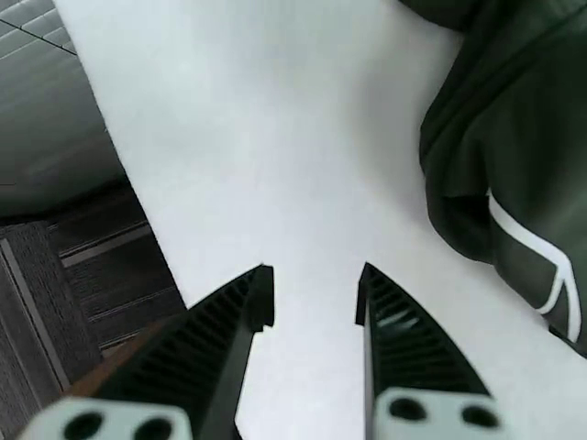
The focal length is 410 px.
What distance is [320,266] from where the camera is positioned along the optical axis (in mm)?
193

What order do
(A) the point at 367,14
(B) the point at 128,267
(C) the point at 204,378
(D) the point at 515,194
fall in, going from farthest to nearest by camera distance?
1. (B) the point at 128,267
2. (A) the point at 367,14
3. (D) the point at 515,194
4. (C) the point at 204,378

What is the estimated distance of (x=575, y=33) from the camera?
13.4 centimetres

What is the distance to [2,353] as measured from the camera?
1077mm

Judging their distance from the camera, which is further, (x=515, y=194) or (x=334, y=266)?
(x=334, y=266)

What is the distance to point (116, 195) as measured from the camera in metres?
1.001

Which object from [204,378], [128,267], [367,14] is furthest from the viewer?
[128,267]

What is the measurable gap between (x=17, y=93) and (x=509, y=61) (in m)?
0.402

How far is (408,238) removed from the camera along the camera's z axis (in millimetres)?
188

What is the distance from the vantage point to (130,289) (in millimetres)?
1027

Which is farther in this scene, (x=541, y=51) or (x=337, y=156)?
(x=337, y=156)

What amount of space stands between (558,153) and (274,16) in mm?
126

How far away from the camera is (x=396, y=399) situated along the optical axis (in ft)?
0.250

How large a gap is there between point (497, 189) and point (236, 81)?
0.119 metres

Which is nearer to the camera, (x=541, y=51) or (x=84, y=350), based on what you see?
(x=541, y=51)

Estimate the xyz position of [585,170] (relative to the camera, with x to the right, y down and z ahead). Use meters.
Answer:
(0.082, -0.014, 0.117)

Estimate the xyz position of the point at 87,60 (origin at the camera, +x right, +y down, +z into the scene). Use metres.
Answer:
(-0.095, -0.074, 0.193)

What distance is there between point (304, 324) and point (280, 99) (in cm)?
10.5

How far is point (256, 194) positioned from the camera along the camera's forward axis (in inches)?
7.56

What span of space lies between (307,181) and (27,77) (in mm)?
304

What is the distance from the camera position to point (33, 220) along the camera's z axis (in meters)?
1.008

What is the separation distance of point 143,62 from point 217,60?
35 mm

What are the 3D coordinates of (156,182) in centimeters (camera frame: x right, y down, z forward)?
(-6.5, -1.8, 19.6)
